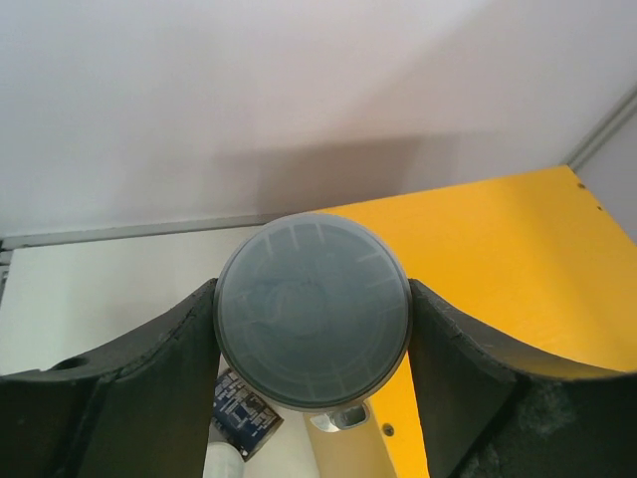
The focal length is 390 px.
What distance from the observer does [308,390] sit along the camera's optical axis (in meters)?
0.124

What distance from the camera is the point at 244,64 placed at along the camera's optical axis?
52.0cm

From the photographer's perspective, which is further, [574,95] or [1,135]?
[574,95]

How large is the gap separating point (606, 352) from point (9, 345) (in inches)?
31.11

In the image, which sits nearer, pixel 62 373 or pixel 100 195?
pixel 62 373

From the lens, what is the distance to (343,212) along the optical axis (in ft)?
1.269

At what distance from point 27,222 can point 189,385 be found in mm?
771

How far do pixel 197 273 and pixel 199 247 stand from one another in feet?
0.187

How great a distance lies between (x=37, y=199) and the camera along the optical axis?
644 millimetres

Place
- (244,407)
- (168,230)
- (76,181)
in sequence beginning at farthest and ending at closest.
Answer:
(168,230) → (76,181) → (244,407)

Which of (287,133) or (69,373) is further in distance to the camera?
(287,133)

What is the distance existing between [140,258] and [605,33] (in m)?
0.869

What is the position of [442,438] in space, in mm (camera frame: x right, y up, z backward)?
(31, -51, -99)

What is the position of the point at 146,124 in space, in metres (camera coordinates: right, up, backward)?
(-0.258, 0.169, -0.567)

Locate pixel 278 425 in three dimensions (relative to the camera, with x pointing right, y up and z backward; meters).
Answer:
(-0.061, -0.262, -0.542)

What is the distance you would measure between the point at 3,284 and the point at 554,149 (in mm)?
1115

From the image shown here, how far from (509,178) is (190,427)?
17.70 inches

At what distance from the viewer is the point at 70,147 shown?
1.876 feet

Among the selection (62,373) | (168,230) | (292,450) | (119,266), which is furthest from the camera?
(168,230)

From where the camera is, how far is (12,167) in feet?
1.900

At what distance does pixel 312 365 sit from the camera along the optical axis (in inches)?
4.92

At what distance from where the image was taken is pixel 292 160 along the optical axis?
702 millimetres

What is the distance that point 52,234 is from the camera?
71.7 cm
